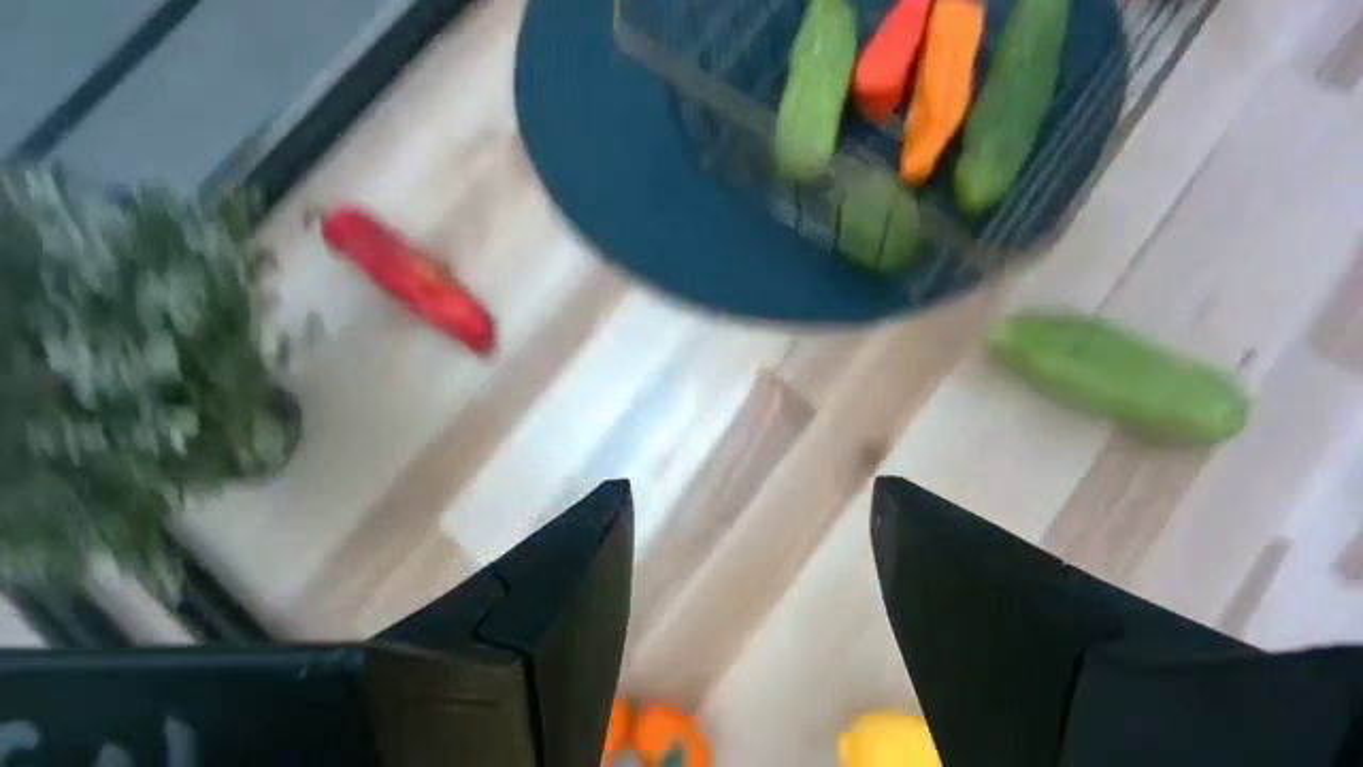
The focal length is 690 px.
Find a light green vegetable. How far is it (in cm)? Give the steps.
Location: (1087, 361)
Edges: (1102, 414), (1135, 335)
Size in pixels = √((1135 - 1102)² + (414 - 335)²) = 86 px
True size ≈ 4.3 cm
Depth = focal length · true size / size in pixels = 690 · 4.3 / 86 = 34.5 cm
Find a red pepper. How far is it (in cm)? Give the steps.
Location: (414, 278)
Edges: (326, 213), (493, 336)
Size in pixels = √((493 - 326)² + (336 - 213)²) = 207 px
True size ≈ 12.4 cm
Depth = focal length · true size / size in pixels = 690 · 12.4 / 207 = 41.3 cm
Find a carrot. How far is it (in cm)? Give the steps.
Location: (944, 88)
Edges: (917, 85), (969, 96)
Size in pixels = √((969 - 917)² + (96 - 85)²) = 53 px
True size ≈ 3.0 cm
Depth = focal length · true size / size in pixels = 690 · 3.0 / 53 = 39.1 cm
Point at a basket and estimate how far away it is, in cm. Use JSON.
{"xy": [712, 43], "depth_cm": 44.9}
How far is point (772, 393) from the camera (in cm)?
39.4
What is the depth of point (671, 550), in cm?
37.8
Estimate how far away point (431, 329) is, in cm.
42.0
